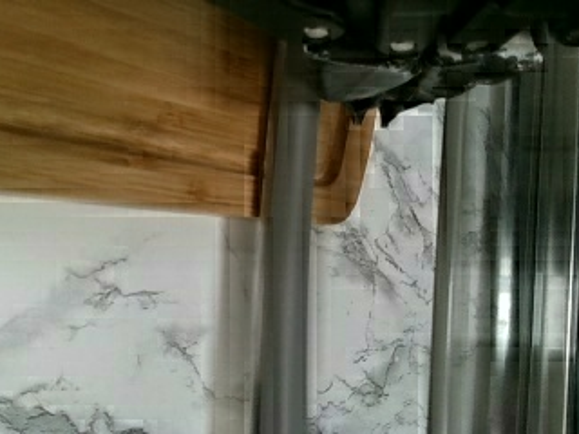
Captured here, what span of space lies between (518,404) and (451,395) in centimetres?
3.5

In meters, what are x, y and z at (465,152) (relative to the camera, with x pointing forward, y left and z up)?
(0.313, -0.098, 0.036)

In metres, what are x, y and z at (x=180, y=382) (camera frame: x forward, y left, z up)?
(0.195, 0.038, -0.058)

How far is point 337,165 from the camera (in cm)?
22.1

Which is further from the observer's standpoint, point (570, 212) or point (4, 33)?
point (570, 212)

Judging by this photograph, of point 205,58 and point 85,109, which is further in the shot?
point 205,58

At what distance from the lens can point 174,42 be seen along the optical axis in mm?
170

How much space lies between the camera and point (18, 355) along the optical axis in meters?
0.158

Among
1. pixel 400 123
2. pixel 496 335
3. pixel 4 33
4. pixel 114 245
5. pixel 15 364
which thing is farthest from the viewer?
pixel 496 335

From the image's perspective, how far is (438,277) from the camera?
1.001 feet

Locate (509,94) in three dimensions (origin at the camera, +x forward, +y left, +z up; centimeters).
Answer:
(32.0, -12.4, 6.9)

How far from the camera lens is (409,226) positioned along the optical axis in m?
0.287

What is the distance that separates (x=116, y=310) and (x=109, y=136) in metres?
0.057

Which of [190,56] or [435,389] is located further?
[435,389]

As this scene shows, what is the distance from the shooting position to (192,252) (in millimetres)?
198

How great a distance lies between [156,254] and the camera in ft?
0.617

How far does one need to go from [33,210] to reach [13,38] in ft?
0.159

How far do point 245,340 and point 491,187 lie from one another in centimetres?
17.9

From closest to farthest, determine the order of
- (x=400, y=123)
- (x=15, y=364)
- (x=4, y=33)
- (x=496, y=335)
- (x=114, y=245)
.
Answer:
1. (x=4, y=33)
2. (x=15, y=364)
3. (x=114, y=245)
4. (x=400, y=123)
5. (x=496, y=335)

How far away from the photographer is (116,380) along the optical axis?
17.9 cm

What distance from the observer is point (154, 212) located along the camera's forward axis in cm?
18.7

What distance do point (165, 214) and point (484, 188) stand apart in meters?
0.199
